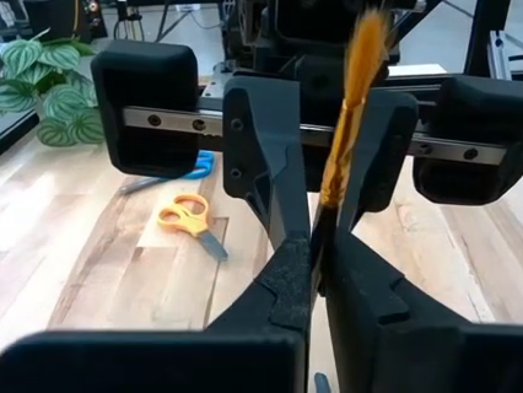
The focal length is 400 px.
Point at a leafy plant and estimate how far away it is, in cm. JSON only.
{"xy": [41, 85], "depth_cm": 55.8}
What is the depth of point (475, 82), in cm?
16.2
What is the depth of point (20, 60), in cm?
55.2
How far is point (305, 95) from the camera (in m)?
0.173
